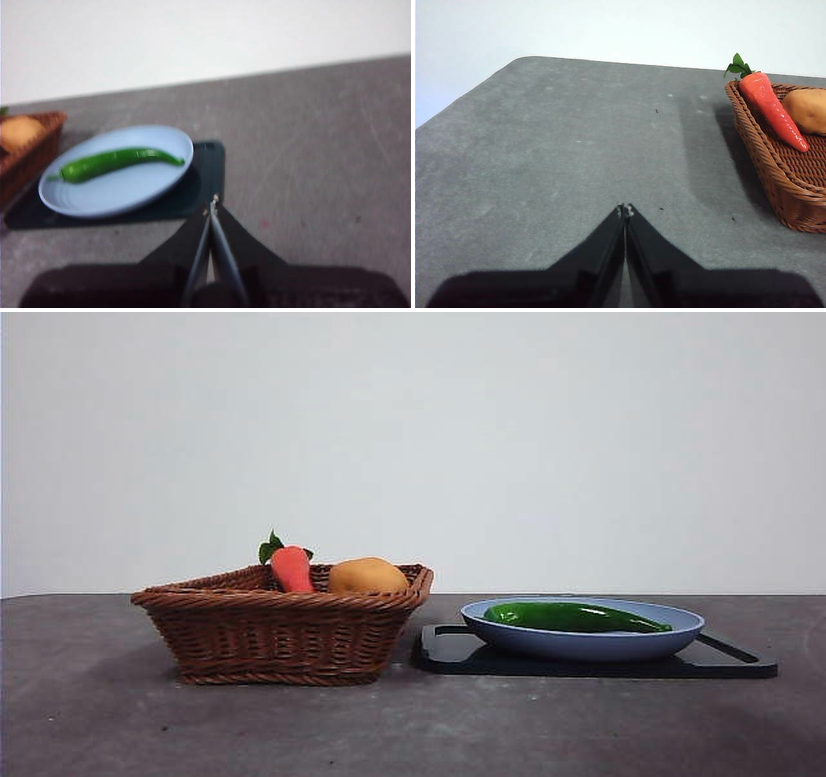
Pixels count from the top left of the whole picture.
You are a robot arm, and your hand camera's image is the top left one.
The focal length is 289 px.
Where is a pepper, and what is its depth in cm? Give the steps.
Location: (116, 162)
Endpoints: (59, 173), (170, 154)
Size in the image = sqrt((170 - 59)^2 + (173 - 154)^2) = 113 px
Physical size ≈ 14.6 cm
Distance from the camera = focal length * physical size / size in the image = 289 * 14.6 / 113 = 37.3 cm
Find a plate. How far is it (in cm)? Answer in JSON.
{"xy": [129, 189], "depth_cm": 37.4}
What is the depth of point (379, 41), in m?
0.681
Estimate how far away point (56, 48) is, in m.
0.722
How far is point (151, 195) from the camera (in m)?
0.320
